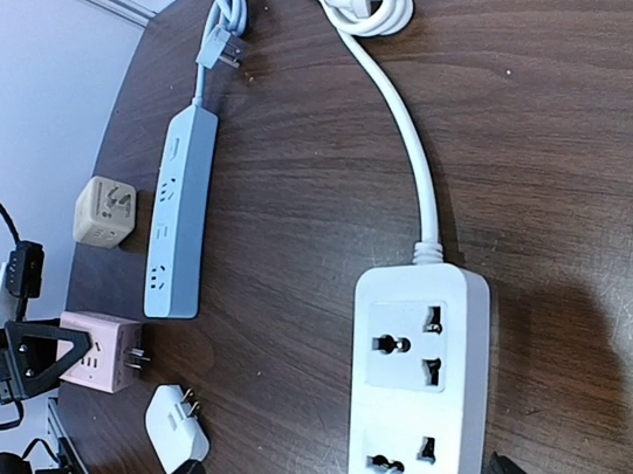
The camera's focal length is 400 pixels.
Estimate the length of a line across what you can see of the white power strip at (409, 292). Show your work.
True span ≈ 5.3 cm
Endpoints: (355, 293), (490, 292)
Apparent span = √((490 - 355)² + (293 - 292)²) = 135 px
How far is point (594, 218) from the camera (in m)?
0.137
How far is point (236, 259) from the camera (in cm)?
26.5
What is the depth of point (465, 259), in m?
0.170
